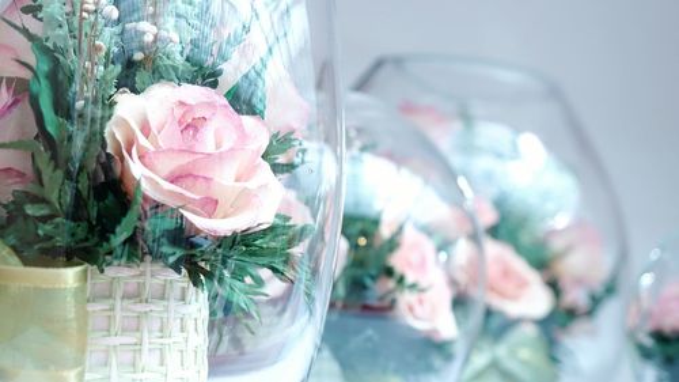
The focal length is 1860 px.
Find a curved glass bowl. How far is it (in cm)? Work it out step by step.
Location: (528, 208)
Endpoints: (461, 59), (594, 377)
Size in the image = √((594 − 461)² + (377 − 59)²) = 345 px
Real size ≈ 23.1 cm
Depth = focal length × real size / size in the image = 1860 × 23.1 / 345 = 124.5 cm
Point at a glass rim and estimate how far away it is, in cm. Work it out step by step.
Location: (470, 67)
Endpoints: (372, 64), (560, 89)
Size in the image = √((560 − 372)² + (89 − 64)²) = 190 px
Real size ≈ 13.3 cm
Depth = focal length × real size / size in the image = 1860 × 13.3 / 190 = 130.2 cm
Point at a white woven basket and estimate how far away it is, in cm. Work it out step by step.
Location: (145, 325)
Endpoints: (88, 291), (207, 362)
Size in the image = √((207 − 88)² + (362 − 291)²) = 139 px
Real size ≈ 4.8 cm
Depth = focal length × real size / size in the image = 1860 × 4.8 / 139 = 64.2 cm
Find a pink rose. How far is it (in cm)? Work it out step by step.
Location: (196, 157)
Endpoints: (116, 99), (274, 211)
Size in the image = √((274 − 116)² + (211 − 99)²) = 194 px
Real size ≈ 6.6 cm
Depth = focal length × real size / size in the image = 1860 × 6.6 / 194 = 63.3 cm
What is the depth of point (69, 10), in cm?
64.1
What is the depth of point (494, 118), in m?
1.26
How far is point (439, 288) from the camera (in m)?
1.00
